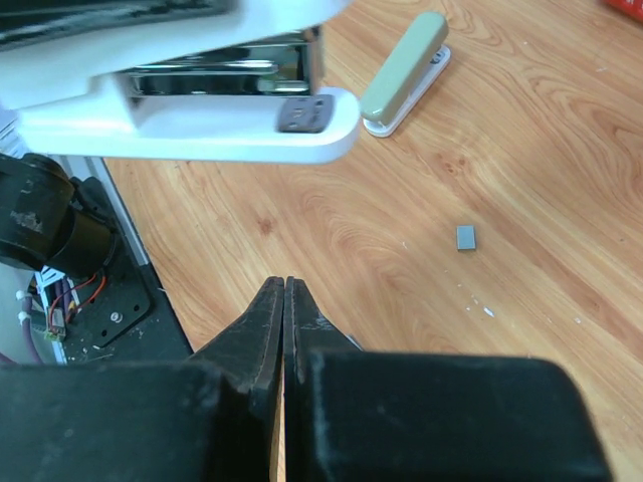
Estimate how far from the lens the white stapler at pixel (194, 110) is. Use meters.
0.116
Given 0.16 m, is the chrome magazine at pixel (213, 75) nearer the camera than that? Return a boolean.
True
For this photo, is point (112, 56) or point (574, 338) closer to the camera?
point (112, 56)
Let me check the distance from the white stapler at pixel (194, 110) to the chrome magazine at pixel (213, 75). Use meters.
0.011
Estimate the distance from the camera to point (622, 428). Use meters.
0.273
